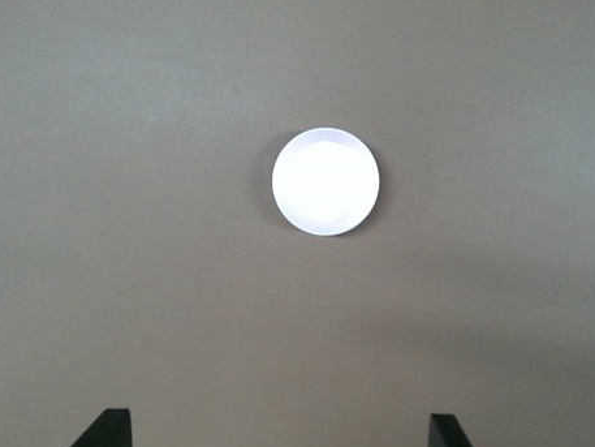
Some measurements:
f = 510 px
How far back from the lens is the surface at (378, 219), in centimetres?
61.5 cm.

Guess how far the surface at (128, 359) is from the lens. In centimetres, please.
65.2 cm.

Quick one: depth of the surface at (556, 340), in centimetres?
61.0 cm.

If you measured straight from the surface at (582, 347) to the surface at (556, 340) with a ruler, what would you get, in centimetres?
3.4 cm.

What's the range from the camera to the surface at (582, 347), in centimetres?
60.8 cm.

Depth reading at the surface at (246, 438), in centimetres?
65.0 cm.

How far off is the surface at (503, 149) from whoever took this picture, in centimetres?
59.6 cm.

Estimate depth: the surface at (150, 394). In centimetres, please.
65.4 cm.

